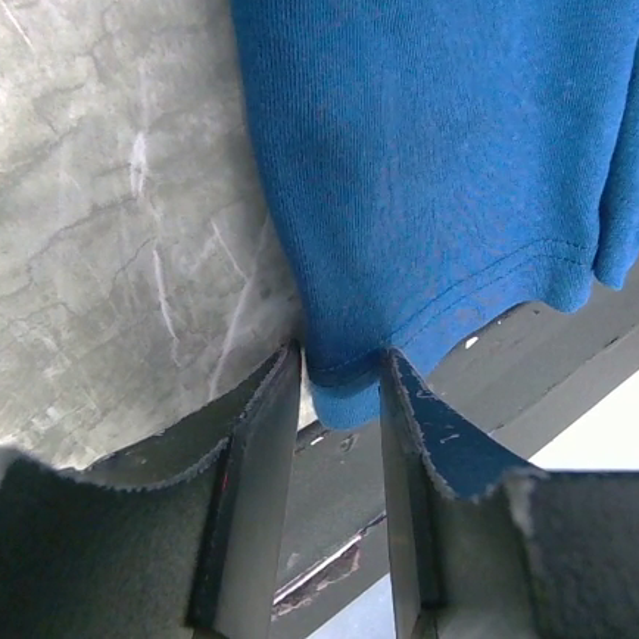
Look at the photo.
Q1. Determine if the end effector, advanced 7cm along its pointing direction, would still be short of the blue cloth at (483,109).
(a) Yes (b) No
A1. b

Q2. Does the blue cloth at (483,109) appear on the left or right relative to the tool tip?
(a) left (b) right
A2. b

